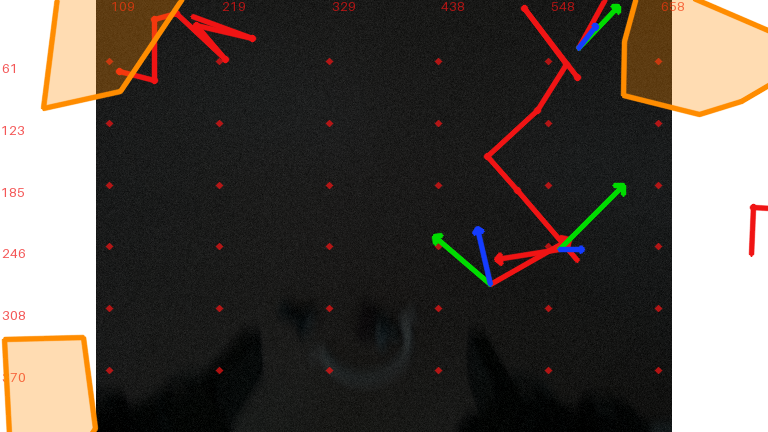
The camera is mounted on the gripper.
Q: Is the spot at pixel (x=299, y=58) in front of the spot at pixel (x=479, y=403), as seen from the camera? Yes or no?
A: No.
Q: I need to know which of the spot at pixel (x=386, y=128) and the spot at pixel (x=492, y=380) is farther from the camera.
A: Looks like the spot at pixel (x=386, y=128).
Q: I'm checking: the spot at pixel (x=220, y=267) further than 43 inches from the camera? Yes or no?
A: No.
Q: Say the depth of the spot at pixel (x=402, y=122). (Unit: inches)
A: The spot at pixel (x=402, y=122) sits about 21.3 inches away.
